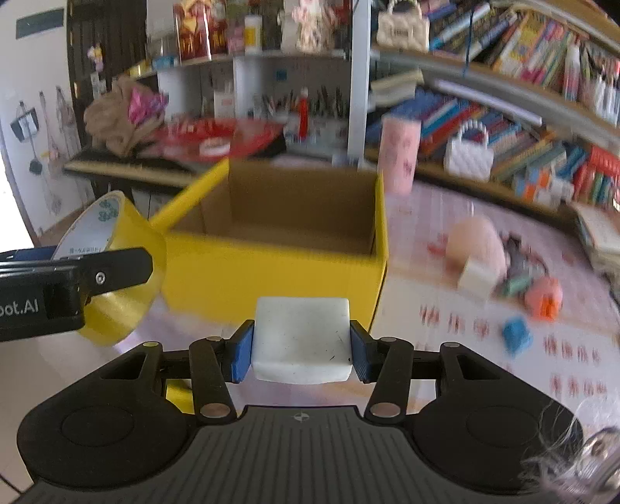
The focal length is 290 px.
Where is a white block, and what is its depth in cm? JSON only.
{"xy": [302, 342], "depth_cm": 12.3}
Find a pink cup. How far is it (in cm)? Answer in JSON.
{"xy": [399, 145], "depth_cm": 55.0}
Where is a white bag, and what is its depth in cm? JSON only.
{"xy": [470, 160], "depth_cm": 60.2}
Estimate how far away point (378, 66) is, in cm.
66.5
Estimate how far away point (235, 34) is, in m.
0.726
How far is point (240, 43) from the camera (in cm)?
73.8
